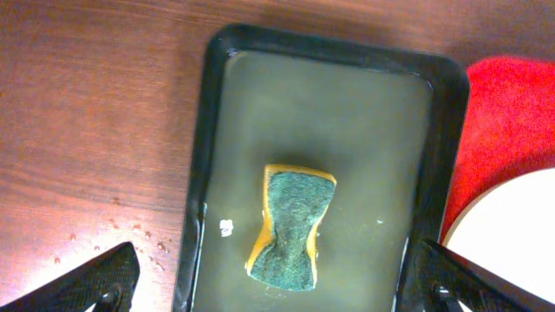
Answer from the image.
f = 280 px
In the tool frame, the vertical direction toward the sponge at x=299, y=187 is down.
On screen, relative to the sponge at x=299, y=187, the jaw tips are lower.
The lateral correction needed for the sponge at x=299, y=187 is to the right.
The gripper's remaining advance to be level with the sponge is 11.2 centimetres.
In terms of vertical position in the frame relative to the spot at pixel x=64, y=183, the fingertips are further down.
